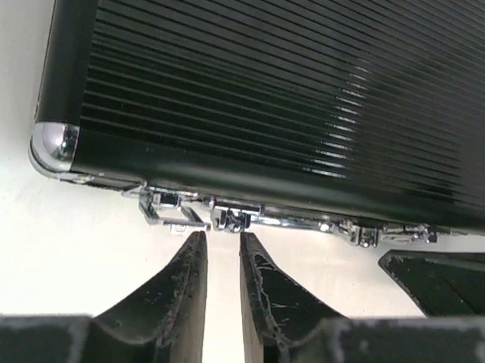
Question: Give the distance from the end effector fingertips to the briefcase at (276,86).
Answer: 92 mm.

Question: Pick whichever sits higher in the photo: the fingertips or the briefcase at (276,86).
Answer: The briefcase at (276,86).

